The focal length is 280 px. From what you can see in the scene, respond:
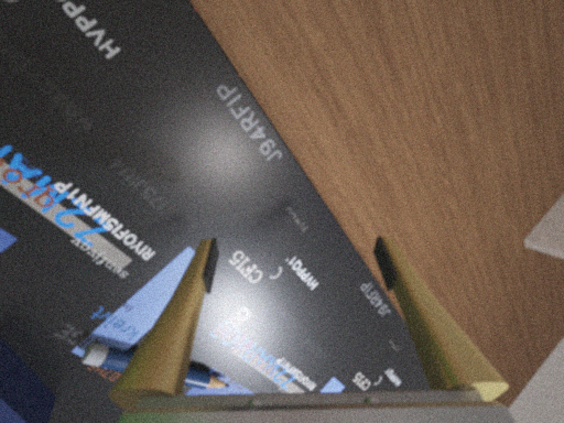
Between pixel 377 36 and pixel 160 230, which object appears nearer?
pixel 160 230

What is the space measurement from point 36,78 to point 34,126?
0.022 meters

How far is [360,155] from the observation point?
4.577 ft

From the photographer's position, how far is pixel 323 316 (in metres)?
0.255

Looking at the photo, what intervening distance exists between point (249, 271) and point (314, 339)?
0.338 feet

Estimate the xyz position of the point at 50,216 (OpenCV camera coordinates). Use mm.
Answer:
(-123, 3, 149)

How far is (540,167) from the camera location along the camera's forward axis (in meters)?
2.154

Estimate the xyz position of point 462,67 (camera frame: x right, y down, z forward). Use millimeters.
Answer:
(984, -785, 1531)

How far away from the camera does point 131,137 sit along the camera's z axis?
0.155m

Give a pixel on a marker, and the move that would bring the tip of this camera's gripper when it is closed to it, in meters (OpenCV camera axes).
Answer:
[122,357], offset (-0.108, 0.074, 0.027)

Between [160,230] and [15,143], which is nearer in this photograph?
[15,143]

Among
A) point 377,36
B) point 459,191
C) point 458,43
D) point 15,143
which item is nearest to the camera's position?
point 15,143

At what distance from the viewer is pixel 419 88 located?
1.441 metres

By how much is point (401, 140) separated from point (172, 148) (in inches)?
60.16

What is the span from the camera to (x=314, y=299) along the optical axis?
24.4 centimetres

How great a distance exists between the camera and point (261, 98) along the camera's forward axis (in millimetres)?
1113

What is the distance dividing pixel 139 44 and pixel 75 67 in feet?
0.107

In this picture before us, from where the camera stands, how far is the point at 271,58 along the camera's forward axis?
1.090 metres
